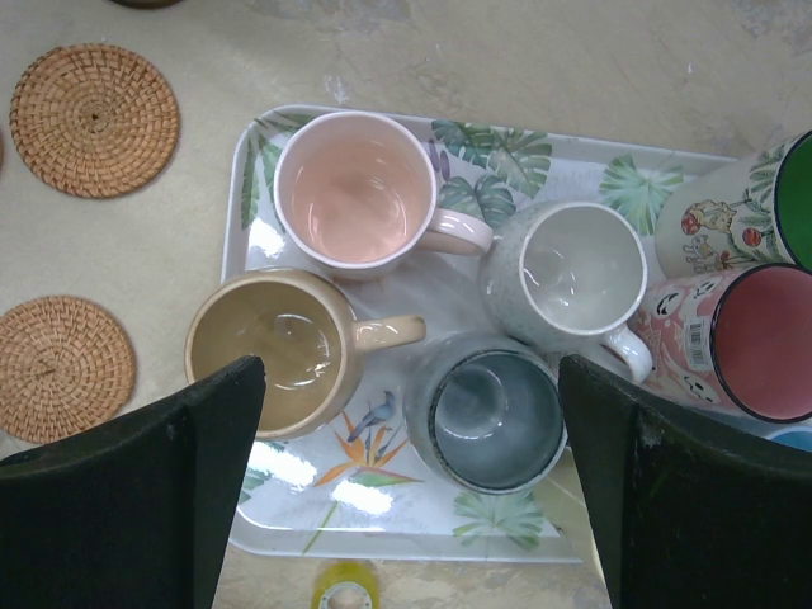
* **required lateral move for the tray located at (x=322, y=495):** left
* **lateral correction for the pink cup located at (x=726, y=335):** right
* **the small yellow tape roll horizontal side vs hand:** left
